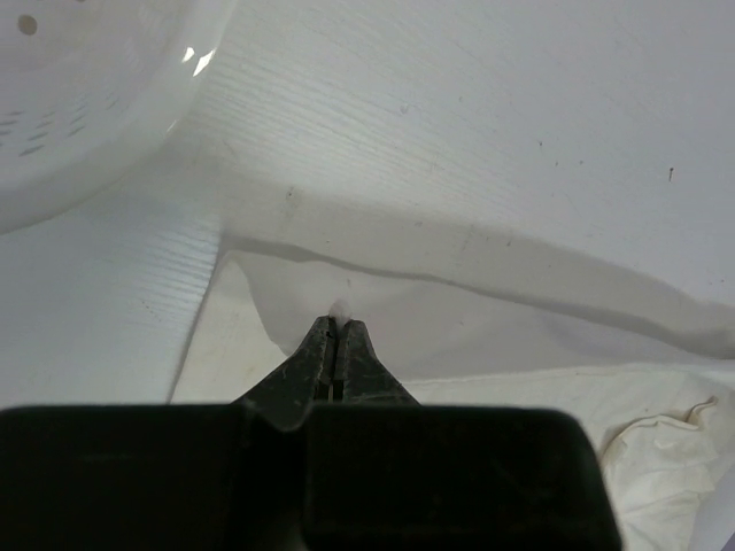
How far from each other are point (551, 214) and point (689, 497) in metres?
0.474

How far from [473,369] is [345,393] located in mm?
239

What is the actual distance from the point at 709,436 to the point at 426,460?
618 mm

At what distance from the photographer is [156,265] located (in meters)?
0.202

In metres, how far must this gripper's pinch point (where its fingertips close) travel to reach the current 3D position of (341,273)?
0.093

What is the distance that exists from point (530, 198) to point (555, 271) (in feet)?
0.204

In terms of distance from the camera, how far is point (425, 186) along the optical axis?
241 millimetres

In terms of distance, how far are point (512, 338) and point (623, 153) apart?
0.460 ft

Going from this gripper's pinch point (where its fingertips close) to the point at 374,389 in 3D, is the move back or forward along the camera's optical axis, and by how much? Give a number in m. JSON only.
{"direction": "back", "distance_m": 0.062}

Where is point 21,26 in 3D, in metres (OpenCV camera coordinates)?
(-0.115, -0.086, 0.152)

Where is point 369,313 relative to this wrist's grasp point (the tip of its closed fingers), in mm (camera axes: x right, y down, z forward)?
(11, 3, 107)

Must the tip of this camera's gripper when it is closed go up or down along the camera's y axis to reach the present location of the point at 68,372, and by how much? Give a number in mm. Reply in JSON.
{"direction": "down", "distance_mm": 26}

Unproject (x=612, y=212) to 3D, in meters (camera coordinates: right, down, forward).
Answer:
(0.174, -0.046, 0.307)

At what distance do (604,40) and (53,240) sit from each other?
0.298 meters

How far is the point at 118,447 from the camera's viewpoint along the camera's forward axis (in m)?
0.033

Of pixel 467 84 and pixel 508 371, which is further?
pixel 508 371

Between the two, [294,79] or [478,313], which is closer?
[294,79]

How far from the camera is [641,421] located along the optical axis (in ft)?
1.401

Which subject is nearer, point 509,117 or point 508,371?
point 509,117

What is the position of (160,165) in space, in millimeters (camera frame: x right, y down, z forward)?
(-83, -48, 188)

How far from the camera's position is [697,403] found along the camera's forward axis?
1.523ft

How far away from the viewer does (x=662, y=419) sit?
1.445ft

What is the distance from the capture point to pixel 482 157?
0.248 meters

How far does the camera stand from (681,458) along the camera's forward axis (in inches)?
18.60

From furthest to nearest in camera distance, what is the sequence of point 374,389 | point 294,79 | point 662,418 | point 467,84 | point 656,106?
point 662,418, point 656,106, point 467,84, point 294,79, point 374,389

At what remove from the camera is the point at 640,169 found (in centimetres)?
30.1

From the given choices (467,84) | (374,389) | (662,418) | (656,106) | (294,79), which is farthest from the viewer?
(662,418)
